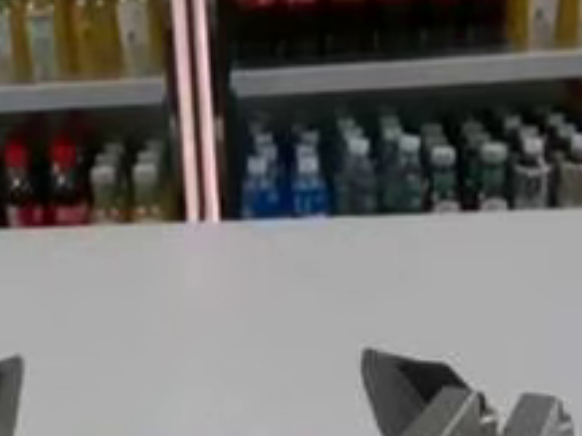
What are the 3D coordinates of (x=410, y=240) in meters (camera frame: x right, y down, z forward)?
(0.075, 0.015, 0.572)

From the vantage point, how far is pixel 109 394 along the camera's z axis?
40.8cm

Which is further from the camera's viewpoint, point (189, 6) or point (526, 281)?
point (189, 6)

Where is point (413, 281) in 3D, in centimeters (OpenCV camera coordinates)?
(6.9, 3.7, 51.7)

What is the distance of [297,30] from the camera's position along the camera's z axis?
140.2 cm

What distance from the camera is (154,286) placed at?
1.681 feet

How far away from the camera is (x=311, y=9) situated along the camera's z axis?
1.386 m

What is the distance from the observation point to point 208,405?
1.308 ft

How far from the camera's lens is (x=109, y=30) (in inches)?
54.18

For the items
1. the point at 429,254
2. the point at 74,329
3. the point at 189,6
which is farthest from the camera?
the point at 189,6

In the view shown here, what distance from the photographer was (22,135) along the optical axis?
1590 millimetres

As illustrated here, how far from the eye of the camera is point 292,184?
146.5 centimetres

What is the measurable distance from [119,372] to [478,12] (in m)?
1.119

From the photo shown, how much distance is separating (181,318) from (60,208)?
39.96 inches

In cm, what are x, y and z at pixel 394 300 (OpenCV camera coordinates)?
(5.6, 4.6, 49.6)

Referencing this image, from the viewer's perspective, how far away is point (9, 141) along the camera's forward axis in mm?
1570

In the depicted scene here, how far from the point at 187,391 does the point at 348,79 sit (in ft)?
3.355

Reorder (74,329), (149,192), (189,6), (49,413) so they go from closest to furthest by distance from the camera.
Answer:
(49,413) < (74,329) < (189,6) < (149,192)

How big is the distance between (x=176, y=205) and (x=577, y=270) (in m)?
1.011

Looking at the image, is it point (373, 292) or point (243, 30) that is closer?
point (373, 292)

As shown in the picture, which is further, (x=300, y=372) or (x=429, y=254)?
(x=429, y=254)

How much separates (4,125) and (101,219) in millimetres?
332

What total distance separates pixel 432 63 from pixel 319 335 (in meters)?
0.984
